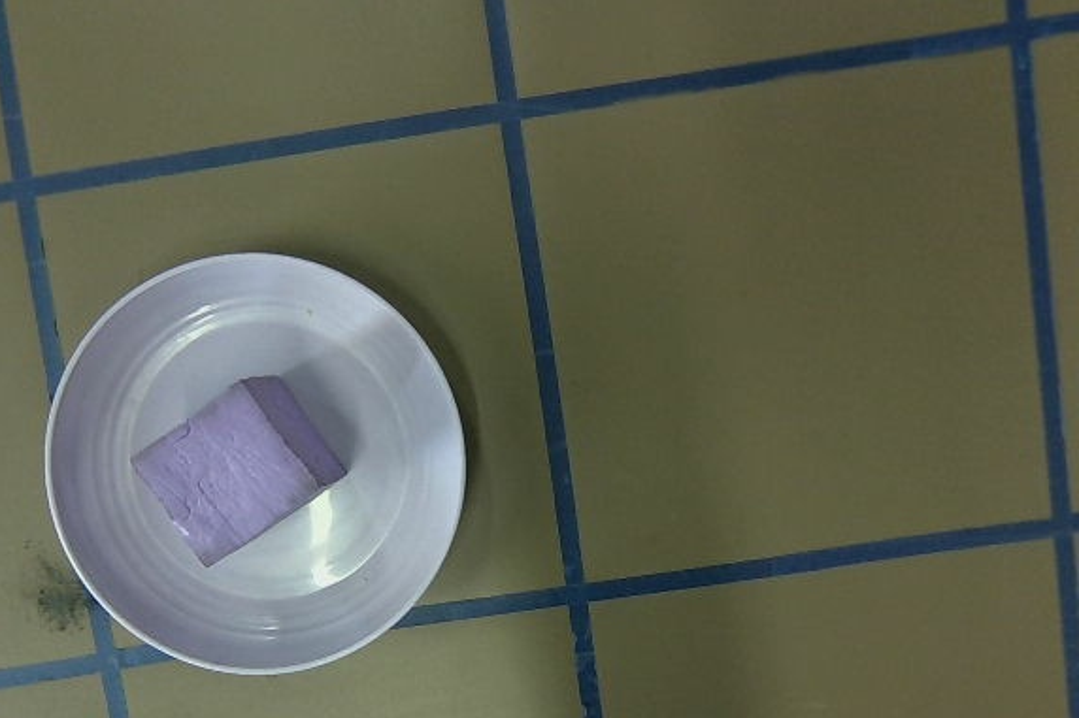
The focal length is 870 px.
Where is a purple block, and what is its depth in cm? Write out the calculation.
Pixel: (234, 468)
Edge pixels: (168, 517), (307, 417)
Span in the image = √((307 - 168)² + (517 - 417)²) = 171 px
Physical span ≈ 7.8 cm
Distance from the camera = focal length · physical span / span in the image = 870 · 7.8 / 171 = 39.7 cm
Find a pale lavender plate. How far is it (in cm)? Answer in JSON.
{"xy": [381, 374], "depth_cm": 42.3}
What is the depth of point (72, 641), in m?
0.44
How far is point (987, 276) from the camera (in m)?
0.42
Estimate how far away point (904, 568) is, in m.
0.43
